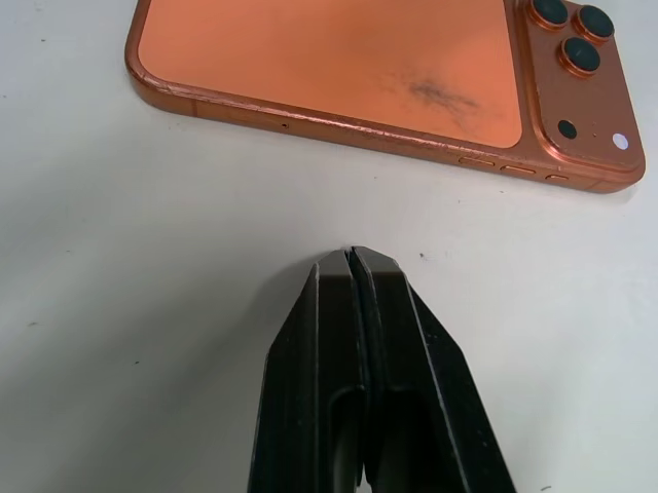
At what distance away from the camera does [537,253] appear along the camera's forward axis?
11.9 cm

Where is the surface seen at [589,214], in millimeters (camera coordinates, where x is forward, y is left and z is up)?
(128, -84, 9)

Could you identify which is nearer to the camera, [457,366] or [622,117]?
[457,366]

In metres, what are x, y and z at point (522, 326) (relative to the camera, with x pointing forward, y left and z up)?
(0.111, -0.054, -0.023)

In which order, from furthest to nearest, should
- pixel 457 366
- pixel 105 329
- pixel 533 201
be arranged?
pixel 533 201, pixel 105 329, pixel 457 366

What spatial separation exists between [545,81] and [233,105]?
0.314 feet

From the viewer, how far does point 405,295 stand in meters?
0.070

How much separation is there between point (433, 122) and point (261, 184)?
0.051 meters

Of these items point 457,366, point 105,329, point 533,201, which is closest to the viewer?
point 457,366

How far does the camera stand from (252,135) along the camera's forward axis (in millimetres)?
108

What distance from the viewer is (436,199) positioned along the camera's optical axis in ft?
0.380

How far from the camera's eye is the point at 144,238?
3.78 inches

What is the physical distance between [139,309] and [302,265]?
39 mm

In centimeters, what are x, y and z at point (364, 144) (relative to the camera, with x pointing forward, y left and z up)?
(11.3, -1.1, 2.8)

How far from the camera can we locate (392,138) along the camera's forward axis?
0.110 meters

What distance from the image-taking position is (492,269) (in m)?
0.114

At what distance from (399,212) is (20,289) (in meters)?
0.094

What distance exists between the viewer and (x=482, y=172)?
0.402ft

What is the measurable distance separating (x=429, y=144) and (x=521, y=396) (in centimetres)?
7.1

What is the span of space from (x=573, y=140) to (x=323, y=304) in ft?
0.330

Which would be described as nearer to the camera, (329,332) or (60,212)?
(329,332)

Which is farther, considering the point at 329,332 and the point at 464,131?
the point at 464,131

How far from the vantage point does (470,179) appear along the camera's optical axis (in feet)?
0.396
